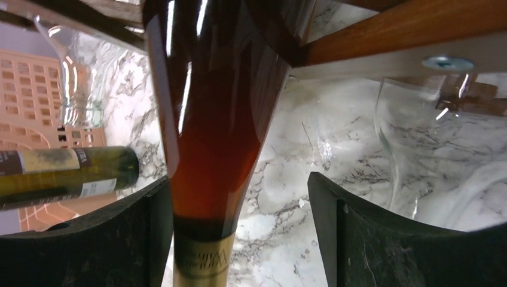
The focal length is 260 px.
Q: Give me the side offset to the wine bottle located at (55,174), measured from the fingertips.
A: left by 0.252 metres
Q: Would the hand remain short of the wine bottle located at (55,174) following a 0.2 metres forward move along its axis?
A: nope
